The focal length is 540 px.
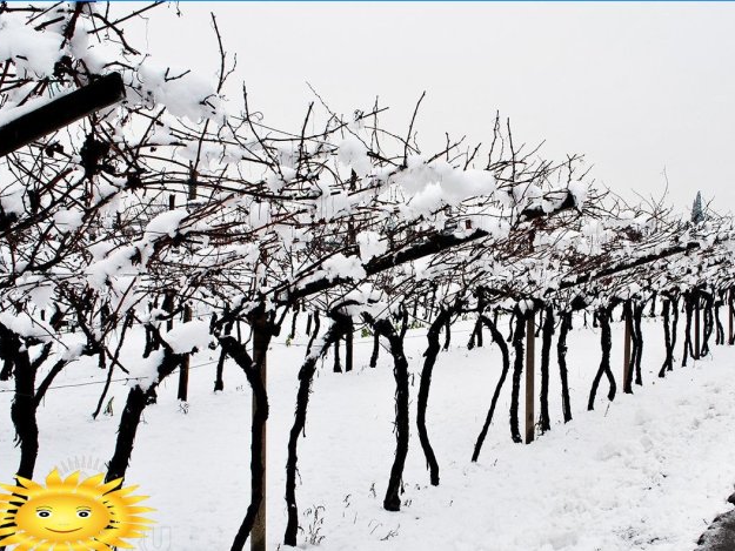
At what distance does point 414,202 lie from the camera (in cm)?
333

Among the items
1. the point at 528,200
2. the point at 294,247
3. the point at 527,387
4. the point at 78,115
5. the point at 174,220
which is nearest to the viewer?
the point at 78,115

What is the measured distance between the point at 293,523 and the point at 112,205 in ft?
12.6

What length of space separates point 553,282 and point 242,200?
603 centimetres

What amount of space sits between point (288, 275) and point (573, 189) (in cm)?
241

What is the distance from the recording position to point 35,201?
2.34 meters

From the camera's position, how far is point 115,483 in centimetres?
353

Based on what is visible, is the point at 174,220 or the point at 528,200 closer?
the point at 174,220

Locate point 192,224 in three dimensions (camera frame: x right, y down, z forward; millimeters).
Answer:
(-969, -280, 3026)

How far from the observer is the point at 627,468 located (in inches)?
286

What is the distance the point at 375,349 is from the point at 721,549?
11.2m

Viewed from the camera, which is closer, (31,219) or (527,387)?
(31,219)

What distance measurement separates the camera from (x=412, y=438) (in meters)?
9.47

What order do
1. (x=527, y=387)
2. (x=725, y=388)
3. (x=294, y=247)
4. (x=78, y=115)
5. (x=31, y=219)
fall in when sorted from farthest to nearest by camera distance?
(x=725, y=388)
(x=527, y=387)
(x=294, y=247)
(x=31, y=219)
(x=78, y=115)

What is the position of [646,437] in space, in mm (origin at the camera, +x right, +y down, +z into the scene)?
(4275, 2487, 8275)

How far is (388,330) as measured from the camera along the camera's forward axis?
617 centimetres

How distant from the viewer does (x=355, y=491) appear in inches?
282

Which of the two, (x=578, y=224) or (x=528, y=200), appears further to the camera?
(x=578, y=224)

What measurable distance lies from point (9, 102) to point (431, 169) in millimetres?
1961

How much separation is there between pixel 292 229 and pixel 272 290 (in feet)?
2.95

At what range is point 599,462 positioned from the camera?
765 cm

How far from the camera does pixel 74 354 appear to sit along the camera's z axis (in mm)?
5720

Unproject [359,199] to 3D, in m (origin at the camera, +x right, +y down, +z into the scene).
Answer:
(-0.05, -0.47, 3.31)
